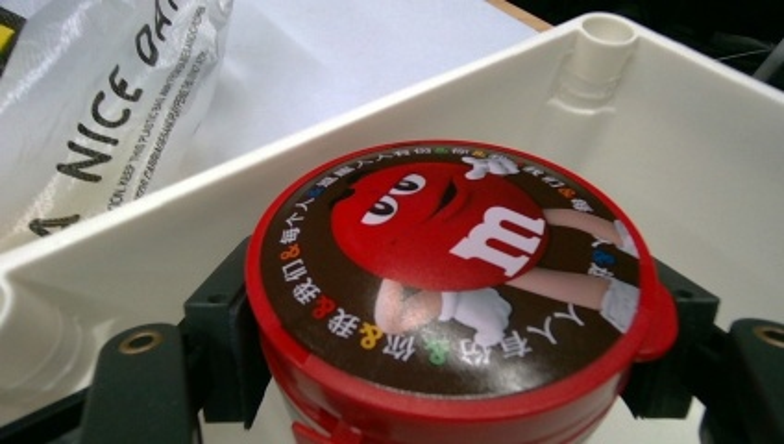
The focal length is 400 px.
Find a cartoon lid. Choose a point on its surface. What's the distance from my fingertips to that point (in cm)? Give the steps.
Where the fingertips would meet: at (423, 245), depth ~ 11.2 cm
Cartoon lid: at (450, 265), depth ~ 6.1 cm
Forward = object depth - fingertip depth = 6.1 - 11.2 = -5.1 cm
Right of the fingertips ~ 0.0 cm
Down from the fingertips ~ 0.0 cm
Distance = sqrt(forward**2 + right**2 + down**2) = sqrt((-5.1)**2 + 0.0**2 + 0.0**2) = 5.1 cm
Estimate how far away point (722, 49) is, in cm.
146.3
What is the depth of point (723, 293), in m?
0.134
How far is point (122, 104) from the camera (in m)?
0.150
